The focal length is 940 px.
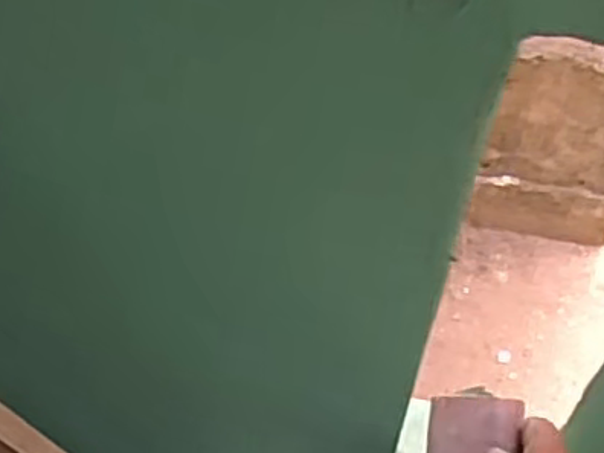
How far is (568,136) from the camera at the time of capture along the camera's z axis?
152.8 centimetres

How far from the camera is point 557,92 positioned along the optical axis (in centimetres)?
144.6

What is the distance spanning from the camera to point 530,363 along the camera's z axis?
5.343ft

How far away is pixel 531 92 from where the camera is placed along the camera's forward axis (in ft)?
4.747

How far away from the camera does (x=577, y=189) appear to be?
63.59 inches

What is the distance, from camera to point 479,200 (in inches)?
65.65

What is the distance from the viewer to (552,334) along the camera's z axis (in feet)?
5.434

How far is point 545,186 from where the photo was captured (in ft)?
5.285

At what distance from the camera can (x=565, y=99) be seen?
1459 mm
